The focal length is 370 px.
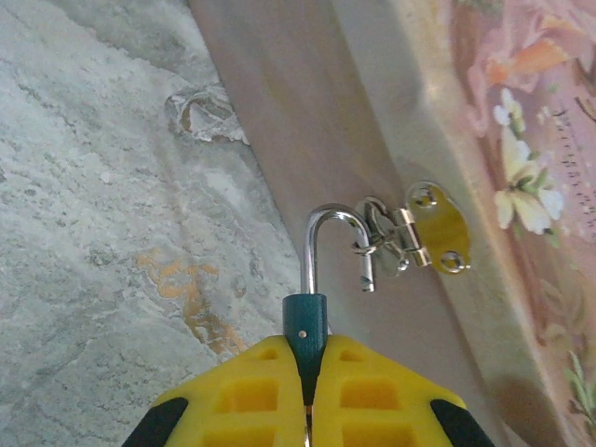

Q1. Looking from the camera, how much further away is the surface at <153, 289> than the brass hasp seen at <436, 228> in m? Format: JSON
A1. {"result_m": 0.036}

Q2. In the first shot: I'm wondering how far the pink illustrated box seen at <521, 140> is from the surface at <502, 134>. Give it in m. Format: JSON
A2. {"result_m": 0.008}

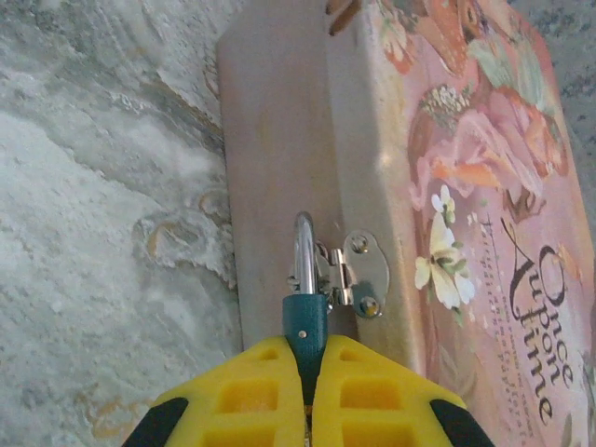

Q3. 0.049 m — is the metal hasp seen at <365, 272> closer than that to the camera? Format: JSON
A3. {"result": false}

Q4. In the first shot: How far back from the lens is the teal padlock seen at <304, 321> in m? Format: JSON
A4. {"result_m": 0.085}

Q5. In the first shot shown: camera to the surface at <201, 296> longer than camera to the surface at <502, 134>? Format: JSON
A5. {"result": true}

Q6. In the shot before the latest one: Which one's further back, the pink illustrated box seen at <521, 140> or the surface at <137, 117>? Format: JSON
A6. {"result": "surface at <137, 117>"}

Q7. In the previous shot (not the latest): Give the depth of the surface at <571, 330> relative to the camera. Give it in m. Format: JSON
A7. {"result_m": 0.087}

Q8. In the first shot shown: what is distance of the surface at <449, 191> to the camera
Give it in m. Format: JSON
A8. {"result_m": 0.080}

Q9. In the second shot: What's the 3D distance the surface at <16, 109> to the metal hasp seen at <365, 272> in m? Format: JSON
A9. {"result_m": 0.122}

